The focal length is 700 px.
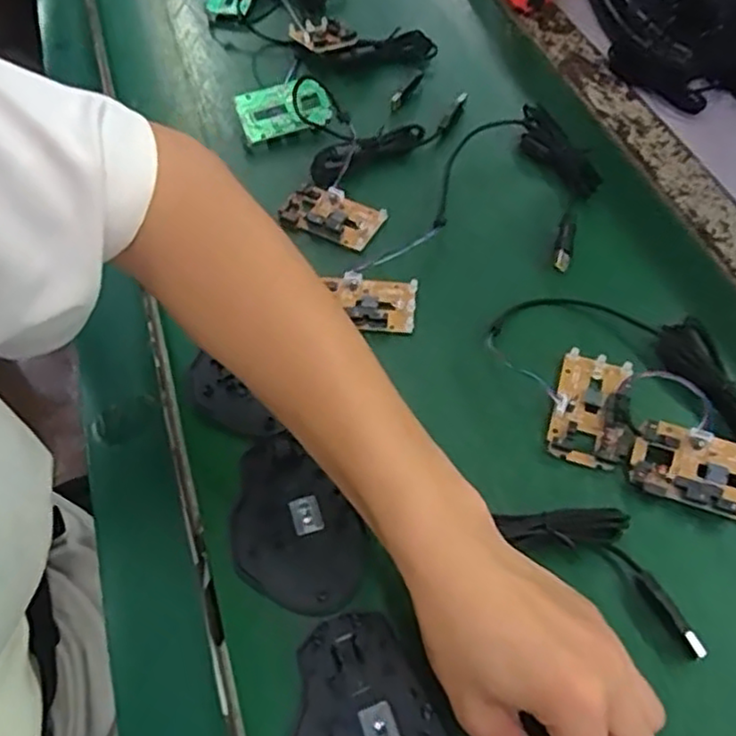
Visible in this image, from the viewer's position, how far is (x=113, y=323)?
478 millimetres

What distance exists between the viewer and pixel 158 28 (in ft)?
2.496

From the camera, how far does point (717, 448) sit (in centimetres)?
42.0

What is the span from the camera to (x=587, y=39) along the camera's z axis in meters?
0.701

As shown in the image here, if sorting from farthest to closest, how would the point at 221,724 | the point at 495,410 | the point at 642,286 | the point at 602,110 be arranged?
the point at 602,110
the point at 642,286
the point at 495,410
the point at 221,724

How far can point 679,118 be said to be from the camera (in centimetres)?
63.0

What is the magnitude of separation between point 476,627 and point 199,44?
0.660 meters

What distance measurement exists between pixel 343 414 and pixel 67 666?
27.5 cm

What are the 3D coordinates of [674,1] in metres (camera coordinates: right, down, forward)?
(0.289, -0.345, 0.658)

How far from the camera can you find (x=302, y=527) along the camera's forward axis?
404mm

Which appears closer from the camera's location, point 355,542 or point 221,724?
point 221,724

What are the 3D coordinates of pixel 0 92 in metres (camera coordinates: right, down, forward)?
(-0.150, -0.113, 0.285)

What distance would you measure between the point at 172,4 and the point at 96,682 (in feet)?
2.227

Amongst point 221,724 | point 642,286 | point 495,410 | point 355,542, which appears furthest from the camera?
point 642,286

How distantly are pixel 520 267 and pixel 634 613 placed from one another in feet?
0.849

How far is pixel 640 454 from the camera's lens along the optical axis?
1.402 ft

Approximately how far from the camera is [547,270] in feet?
1.724

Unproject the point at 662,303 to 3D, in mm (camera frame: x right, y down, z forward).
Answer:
(209, -46, 497)

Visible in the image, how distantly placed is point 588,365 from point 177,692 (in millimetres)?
316

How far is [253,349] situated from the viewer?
340mm

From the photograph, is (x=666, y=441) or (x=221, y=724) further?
(x=666, y=441)

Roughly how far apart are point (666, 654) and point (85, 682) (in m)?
0.352

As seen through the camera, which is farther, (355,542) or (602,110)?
(602,110)
